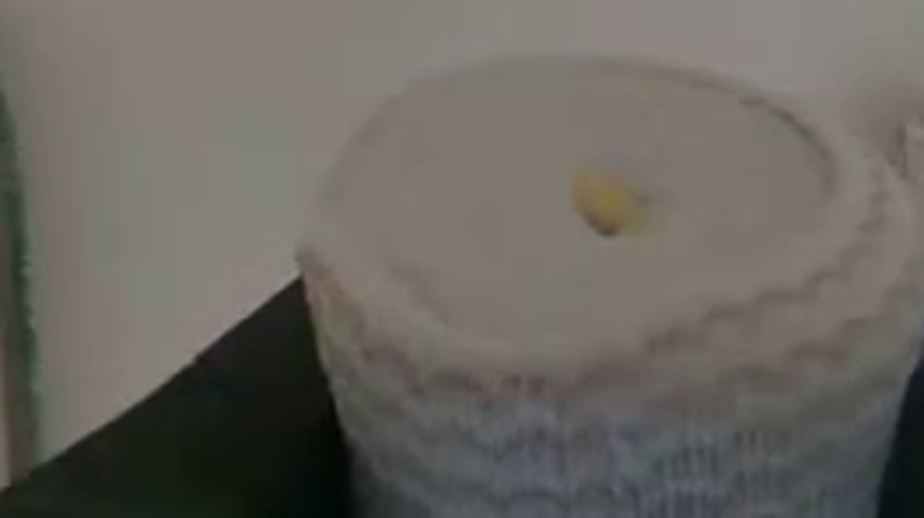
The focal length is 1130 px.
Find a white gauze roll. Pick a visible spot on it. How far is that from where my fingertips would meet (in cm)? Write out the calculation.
Where the fingertips would meet: at (568, 299), depth ≈ 10.9 cm
White gauze roll: at (607, 351), depth ≈ 6.8 cm
Ahead = object depth - fingertip depth = 6.8 - 10.9 = -4.1 cm
Right of the fingertips ≈ -0.2 cm
Down from the fingertips ≈ -0.4 cm
Distance = √(ahead² + right² + down²) = √((-4.1)² + (-0.2)² + (-0.4)²) = 4.1 cm
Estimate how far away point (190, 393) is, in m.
0.072
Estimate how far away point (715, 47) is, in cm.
19.0
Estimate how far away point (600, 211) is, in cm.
8.3
